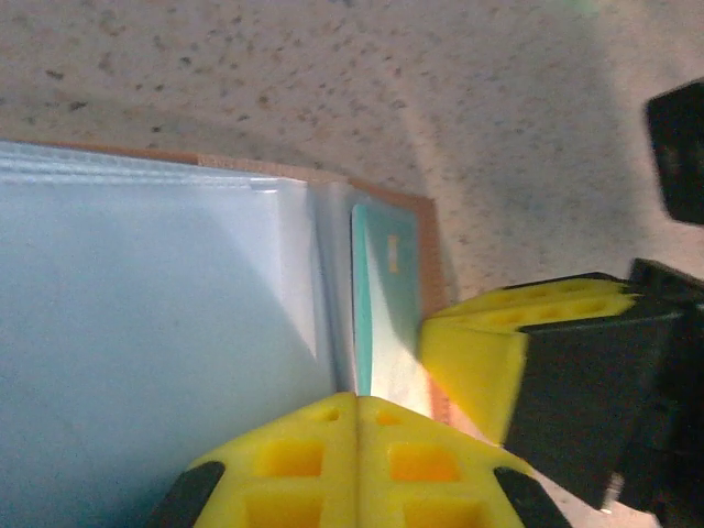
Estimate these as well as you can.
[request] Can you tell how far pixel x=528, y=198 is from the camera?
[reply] 197 mm.
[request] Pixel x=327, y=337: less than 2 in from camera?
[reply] No.
